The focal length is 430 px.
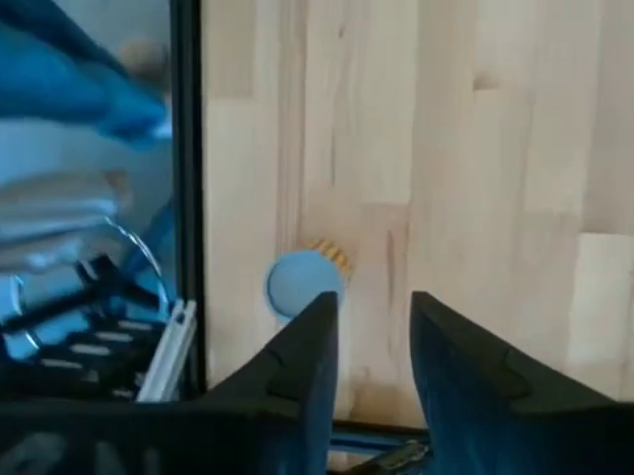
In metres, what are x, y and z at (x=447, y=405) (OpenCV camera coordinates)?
(0.026, 0.033, 0.084)

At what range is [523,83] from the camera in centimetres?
33.5

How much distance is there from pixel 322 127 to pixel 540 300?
23.9 centimetres

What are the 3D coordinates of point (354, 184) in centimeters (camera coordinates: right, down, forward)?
(3.3, -4.7, 37.7)

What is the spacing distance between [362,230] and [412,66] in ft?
0.471

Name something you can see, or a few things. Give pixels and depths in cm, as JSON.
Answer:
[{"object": "loose can", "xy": [301, 283], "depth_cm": 34.8}]

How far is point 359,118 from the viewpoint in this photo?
367mm

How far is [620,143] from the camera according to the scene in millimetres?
326

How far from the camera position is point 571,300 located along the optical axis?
0.351 m

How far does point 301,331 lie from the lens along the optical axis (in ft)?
0.260

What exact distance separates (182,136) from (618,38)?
37.0 cm

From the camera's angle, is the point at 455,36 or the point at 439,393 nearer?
the point at 439,393

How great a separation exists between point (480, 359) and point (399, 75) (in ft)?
1.073

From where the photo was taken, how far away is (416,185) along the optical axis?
14.38 inches

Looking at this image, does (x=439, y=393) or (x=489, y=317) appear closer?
(x=439, y=393)

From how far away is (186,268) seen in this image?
1.378ft

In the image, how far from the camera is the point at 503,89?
339 mm

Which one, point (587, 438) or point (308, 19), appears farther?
point (308, 19)
